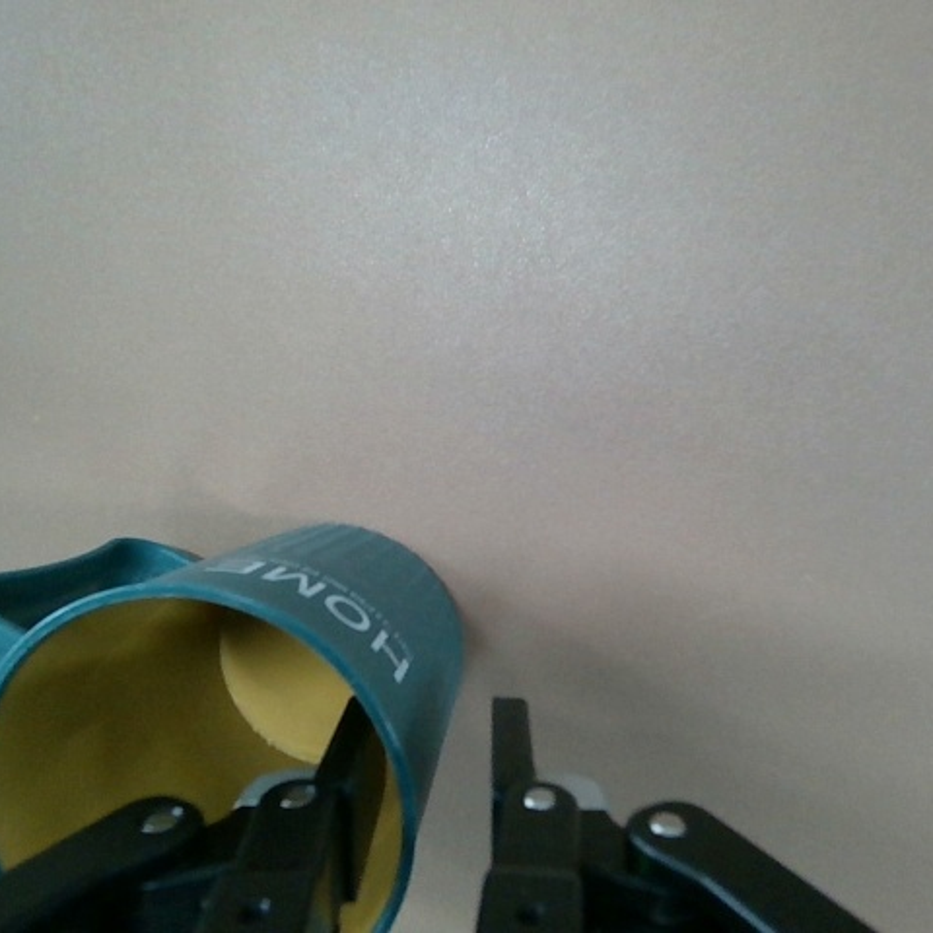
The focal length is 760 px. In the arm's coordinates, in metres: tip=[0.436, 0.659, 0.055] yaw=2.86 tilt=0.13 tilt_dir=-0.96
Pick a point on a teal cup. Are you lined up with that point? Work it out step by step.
Teal cup: pixel (321, 593)
Spot straight below the gripper: (441, 743)
Offset right in the picture ≈ -0.022 m
Offset up in the picture ≈ 0.036 m
Picture right, in the arm's axes = (cos(yaw), sin(yaw)) = (cos(2.86), sin(2.86)) = (-0.961, 0.278)
Picture up, in the arm's axes = (-sin(yaw), cos(yaw)) = (-0.278, -0.961)
Move = offset right × picture right + offset up × picture up = -0.022 × (-0.961, 0.278) + 0.036 × (-0.278, -0.961) = (0.011, -0.041) m
Goal = tip + move = (0.436, 0.659) + (0.011, -0.041) = (0.447, 0.618) m
Length of the move = √(0.011² + (-0.041)²) = 0.042 m
Lined up (within 0.02 m)? 0.042 ≥ 0.02, so no
